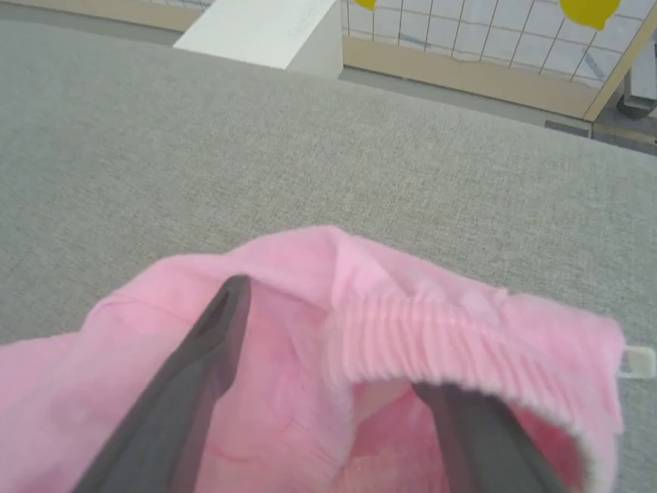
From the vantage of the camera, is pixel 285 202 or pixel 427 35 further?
pixel 427 35

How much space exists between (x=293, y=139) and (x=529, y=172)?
0.11 meters

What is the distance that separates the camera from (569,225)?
0.15 meters

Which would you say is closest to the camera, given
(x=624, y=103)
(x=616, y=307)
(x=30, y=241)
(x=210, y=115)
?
(x=616, y=307)

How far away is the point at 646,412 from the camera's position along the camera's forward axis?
0.12 meters

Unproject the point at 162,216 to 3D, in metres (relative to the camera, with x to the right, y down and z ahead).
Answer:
(-0.076, -0.014, 0.167)

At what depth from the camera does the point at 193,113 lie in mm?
201

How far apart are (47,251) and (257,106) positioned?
12.5 cm

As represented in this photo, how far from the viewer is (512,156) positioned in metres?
0.17

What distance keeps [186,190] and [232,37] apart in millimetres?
505

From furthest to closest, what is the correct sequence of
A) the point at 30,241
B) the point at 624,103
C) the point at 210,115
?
the point at 624,103 → the point at 210,115 → the point at 30,241

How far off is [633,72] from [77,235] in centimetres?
66.1

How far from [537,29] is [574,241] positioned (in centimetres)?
50.6

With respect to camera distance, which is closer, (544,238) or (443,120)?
(544,238)

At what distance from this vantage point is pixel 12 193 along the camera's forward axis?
7.21 inches

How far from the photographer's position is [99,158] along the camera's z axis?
0.623ft

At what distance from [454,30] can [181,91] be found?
0.50 metres

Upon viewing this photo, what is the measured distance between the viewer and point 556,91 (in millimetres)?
573

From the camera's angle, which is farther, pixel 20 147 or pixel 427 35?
pixel 427 35

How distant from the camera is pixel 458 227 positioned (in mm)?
153

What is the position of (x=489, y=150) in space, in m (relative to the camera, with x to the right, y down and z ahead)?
(0.073, -0.043, 0.174)

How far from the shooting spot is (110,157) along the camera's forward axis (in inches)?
7.48

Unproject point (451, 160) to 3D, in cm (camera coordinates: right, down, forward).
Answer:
(5.5, -3.8, 17.2)
